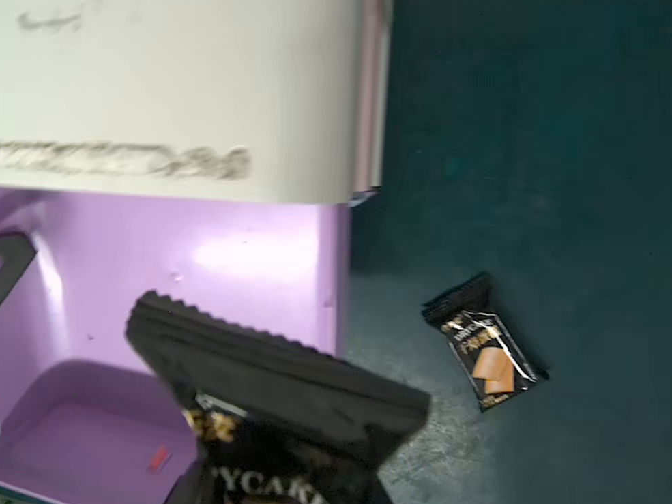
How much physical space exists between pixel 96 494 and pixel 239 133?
20.5 cm

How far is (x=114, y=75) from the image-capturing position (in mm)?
146

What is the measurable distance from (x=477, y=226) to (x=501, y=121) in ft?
0.235

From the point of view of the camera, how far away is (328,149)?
0.499 ft

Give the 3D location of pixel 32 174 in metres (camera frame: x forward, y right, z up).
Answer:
(0.155, -0.115, 0.027)

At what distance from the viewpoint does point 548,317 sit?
1.182 ft

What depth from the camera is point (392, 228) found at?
0.366 m

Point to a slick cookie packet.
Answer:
[274,377]

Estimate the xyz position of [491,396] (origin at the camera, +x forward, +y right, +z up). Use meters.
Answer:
(0.366, 0.110, -0.099)

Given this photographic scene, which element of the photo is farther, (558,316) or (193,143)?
(558,316)

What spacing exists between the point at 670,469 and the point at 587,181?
0.192 metres

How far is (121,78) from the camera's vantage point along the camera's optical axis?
146 millimetres

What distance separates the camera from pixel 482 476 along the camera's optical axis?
0.377 metres

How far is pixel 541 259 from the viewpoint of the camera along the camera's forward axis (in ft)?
1.170

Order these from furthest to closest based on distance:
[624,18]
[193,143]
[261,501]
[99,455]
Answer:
[624,18] → [99,455] → [193,143] → [261,501]

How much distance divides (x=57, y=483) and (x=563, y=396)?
338 millimetres

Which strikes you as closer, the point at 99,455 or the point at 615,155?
the point at 99,455

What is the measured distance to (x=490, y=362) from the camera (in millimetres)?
361
